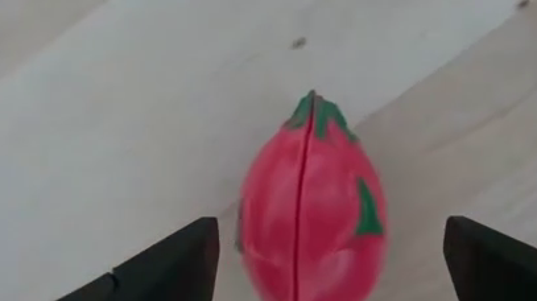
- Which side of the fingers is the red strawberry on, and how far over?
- It comes to 0.6 centimetres left.
